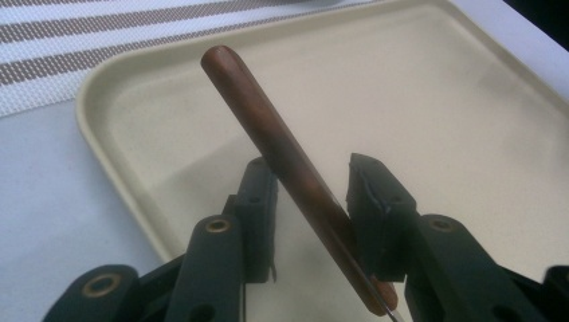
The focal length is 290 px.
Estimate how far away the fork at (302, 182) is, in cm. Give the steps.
Actual size: about 9.1 cm
Edge pixels: (212, 49), (387, 306)
Size in pixels = sqrt((387 - 212)^2 + (306 - 49)^2) = 311 px
Distance = focal length * actual size / size in pixels = 290 * 9.1 / 311 = 8.5 cm
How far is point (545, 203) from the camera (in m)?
0.207
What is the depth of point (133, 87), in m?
0.132
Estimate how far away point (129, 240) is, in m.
0.103
